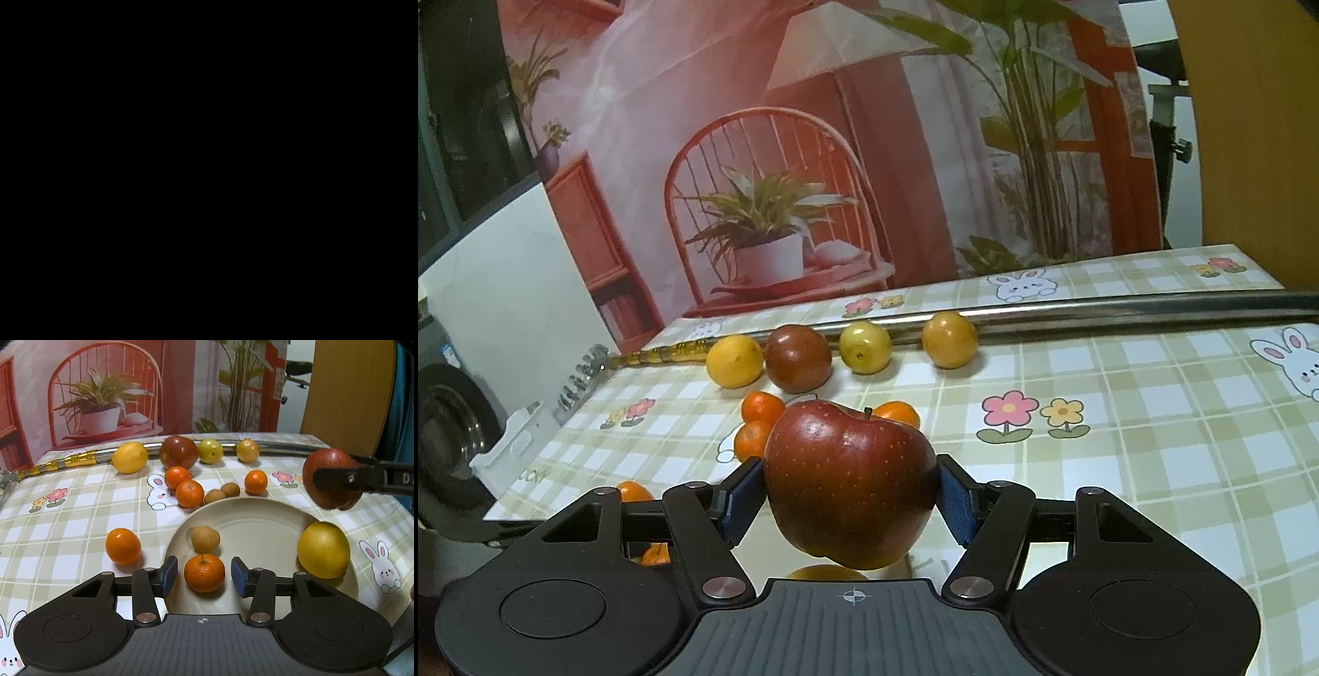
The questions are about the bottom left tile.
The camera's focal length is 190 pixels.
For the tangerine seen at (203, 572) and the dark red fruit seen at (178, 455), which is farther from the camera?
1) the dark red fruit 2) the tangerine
1
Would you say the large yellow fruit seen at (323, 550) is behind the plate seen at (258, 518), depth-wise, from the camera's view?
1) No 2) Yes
1
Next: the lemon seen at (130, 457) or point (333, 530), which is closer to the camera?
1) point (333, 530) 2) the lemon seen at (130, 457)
1
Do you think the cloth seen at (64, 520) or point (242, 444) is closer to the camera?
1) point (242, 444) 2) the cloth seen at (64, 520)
2
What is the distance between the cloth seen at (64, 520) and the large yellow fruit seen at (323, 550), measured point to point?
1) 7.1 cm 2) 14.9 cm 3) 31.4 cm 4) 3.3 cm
3
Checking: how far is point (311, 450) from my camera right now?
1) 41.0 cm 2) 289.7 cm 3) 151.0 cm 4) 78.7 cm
1
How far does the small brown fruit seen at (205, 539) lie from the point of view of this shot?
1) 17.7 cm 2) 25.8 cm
1
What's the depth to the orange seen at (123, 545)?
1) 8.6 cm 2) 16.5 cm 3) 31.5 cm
2
